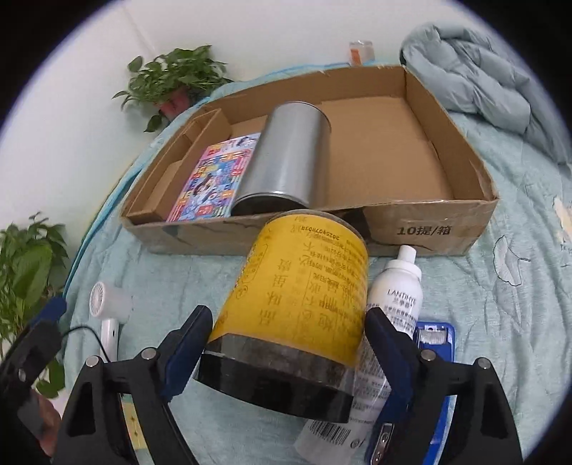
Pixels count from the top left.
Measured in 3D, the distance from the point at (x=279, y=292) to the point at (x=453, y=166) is 9 in.
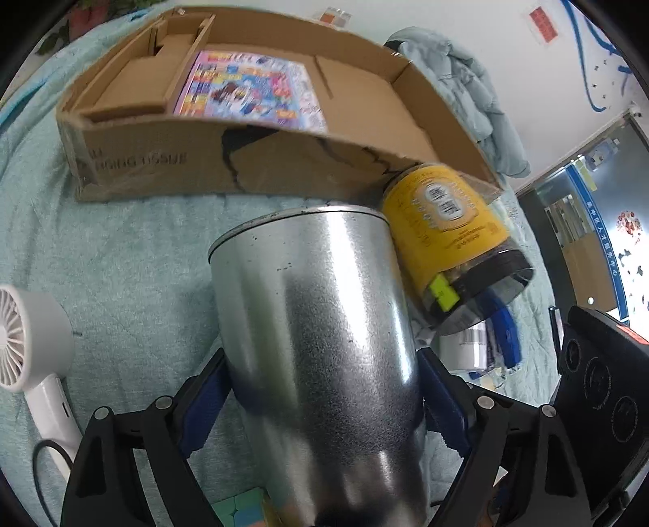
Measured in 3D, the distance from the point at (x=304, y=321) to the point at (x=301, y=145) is 5 in.
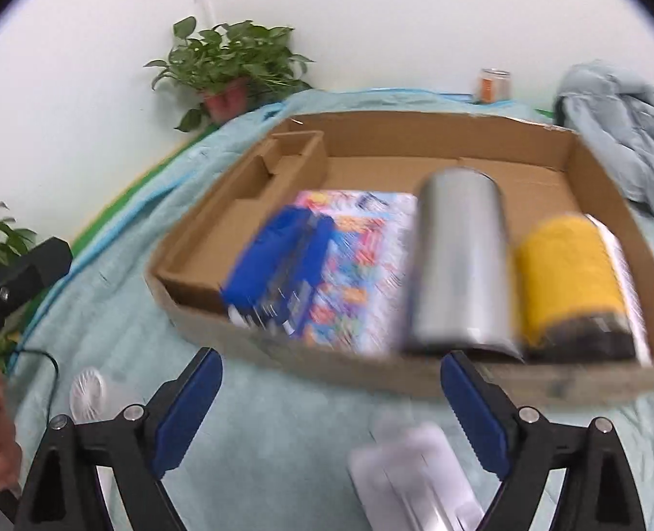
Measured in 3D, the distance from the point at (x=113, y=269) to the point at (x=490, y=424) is 16 in.
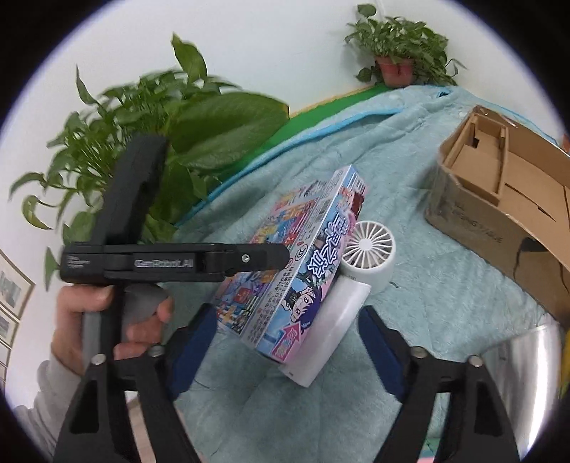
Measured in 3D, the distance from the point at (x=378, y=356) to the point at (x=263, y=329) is 3 in.
